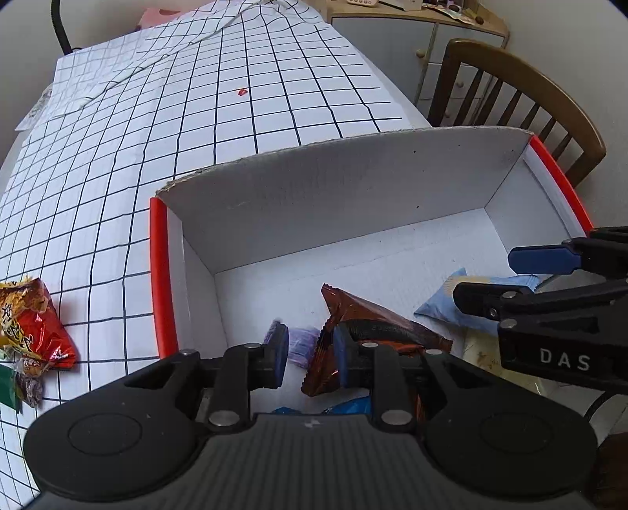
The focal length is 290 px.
Input: What's the range from the camera to point (x=353, y=173)?
Output: 17.7 centimetres
Input: What's the range from the camera to point (x=493, y=285)?
Output: 13.1 centimetres
Input: What's the range from the camera to point (x=240, y=296)?
Output: 22.7 centimetres
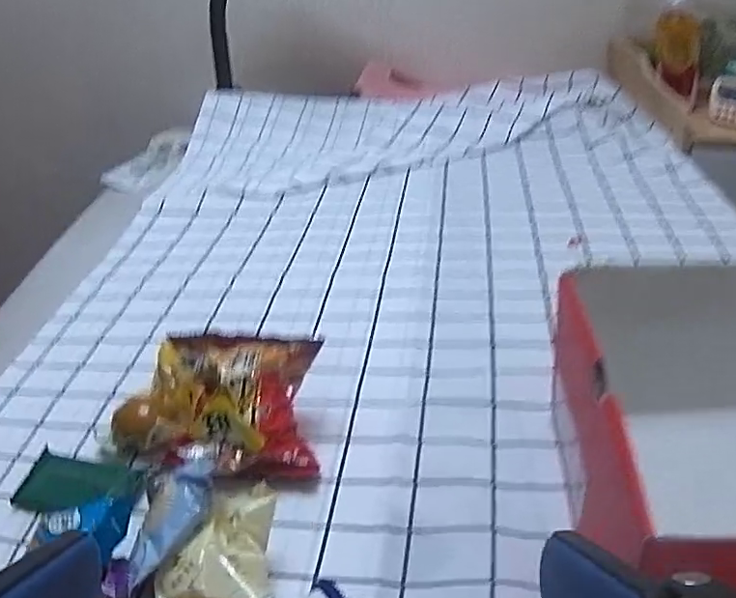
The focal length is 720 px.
Input: What's the range from the camera to point (x=347, y=241)?
Output: 72.6 centimetres
Input: What's the range from the camera to point (x=677, y=236)?
Output: 68.6 centimetres
Input: What's the range from the camera to point (x=695, y=400)?
Output: 44.7 centimetres
